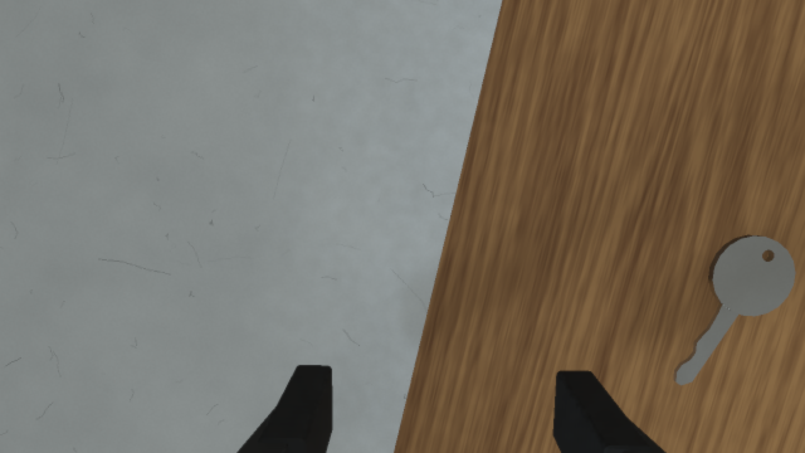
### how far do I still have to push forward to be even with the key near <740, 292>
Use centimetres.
3.3 cm

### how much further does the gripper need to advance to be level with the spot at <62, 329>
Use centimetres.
3.5 cm

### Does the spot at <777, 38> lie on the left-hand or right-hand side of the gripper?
right

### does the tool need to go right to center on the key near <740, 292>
yes

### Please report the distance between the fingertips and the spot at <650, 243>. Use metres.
0.090 m

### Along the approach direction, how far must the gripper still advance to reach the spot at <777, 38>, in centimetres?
3.9 cm

